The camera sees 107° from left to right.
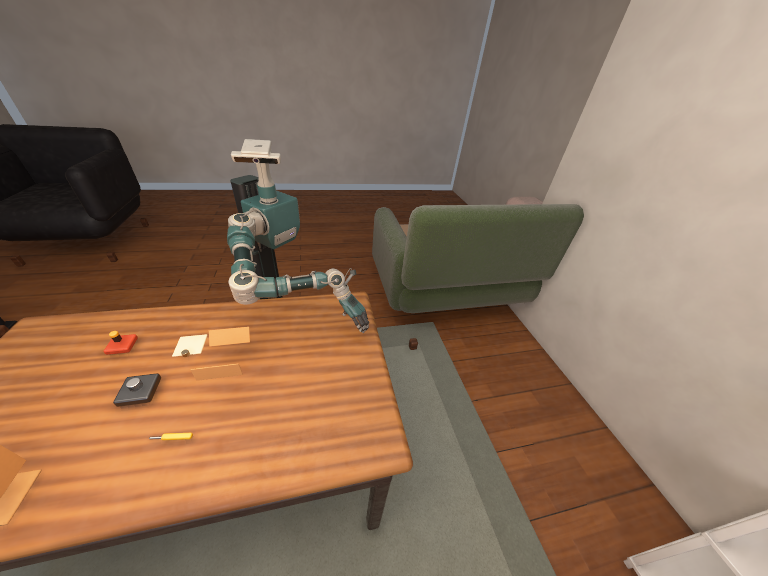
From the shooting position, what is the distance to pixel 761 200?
1.162 metres

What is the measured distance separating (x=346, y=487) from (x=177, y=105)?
17.036 feet

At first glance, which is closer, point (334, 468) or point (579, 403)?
point (334, 468)

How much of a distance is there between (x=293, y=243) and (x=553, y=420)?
9.815 ft

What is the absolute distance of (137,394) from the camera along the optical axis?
927 mm

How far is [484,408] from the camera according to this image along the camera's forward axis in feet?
6.287

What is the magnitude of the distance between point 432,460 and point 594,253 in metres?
1.653

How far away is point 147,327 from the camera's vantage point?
1.183 meters

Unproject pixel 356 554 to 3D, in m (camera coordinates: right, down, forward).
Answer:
(-0.123, 1.194, 1.283)

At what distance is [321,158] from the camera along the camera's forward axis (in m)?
4.776

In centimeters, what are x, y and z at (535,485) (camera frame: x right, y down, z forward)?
(83.5, 108.8, 157.9)

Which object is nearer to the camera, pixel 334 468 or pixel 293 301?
pixel 334 468

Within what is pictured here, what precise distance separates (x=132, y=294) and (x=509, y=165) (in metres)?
4.345

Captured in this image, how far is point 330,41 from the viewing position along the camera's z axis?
3.893 metres

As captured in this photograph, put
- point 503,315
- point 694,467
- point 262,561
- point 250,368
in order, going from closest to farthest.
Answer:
point 250,368
point 262,561
point 694,467
point 503,315

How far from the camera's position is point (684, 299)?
1.432 meters

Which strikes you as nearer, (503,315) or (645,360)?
(645,360)

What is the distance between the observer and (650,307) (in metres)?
1.582

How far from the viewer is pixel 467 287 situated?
2.193 metres

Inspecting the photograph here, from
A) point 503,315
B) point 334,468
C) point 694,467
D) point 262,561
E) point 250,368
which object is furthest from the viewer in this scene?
point 503,315

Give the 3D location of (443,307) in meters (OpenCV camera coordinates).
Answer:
(0.466, 0.153, 2.244)

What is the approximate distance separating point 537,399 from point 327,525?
1527mm

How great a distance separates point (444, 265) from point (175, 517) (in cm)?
168.5
